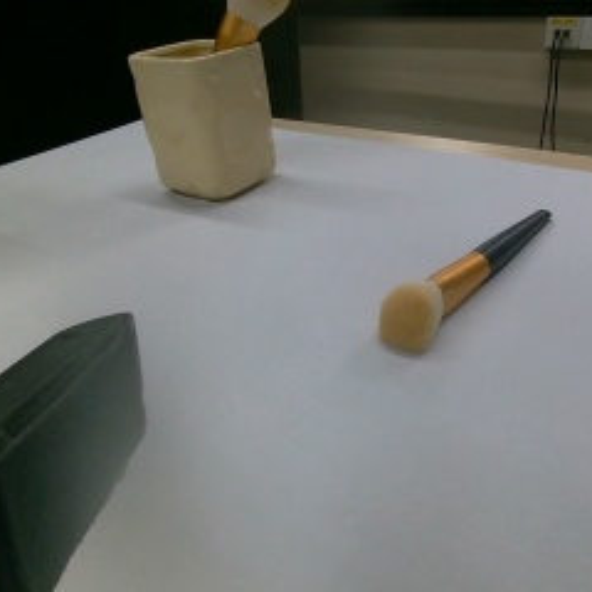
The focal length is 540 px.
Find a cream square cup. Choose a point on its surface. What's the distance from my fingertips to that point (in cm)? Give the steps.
Where the fingertips would meet: pixel (394, 326), depth ≈ 11.2 cm
Cream square cup: pixel (201, 90), depth ≈ 37.9 cm
Forward = object depth − fingertip depth = 37.9 − 11.2 = 26.7 cm
Right of the fingertips ≈ -11.6 cm
Down from the fingertips ≈ -15.2 cm
Total distance = √(forward² + right² + down²) = √(26.7² + (-11.6)² + (-15.2)²) = 32.8 cm
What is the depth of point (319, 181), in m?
0.455
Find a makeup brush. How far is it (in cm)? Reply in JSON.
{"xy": [423, 302], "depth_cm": 24.9}
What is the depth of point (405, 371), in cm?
24.5
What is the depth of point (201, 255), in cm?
35.6
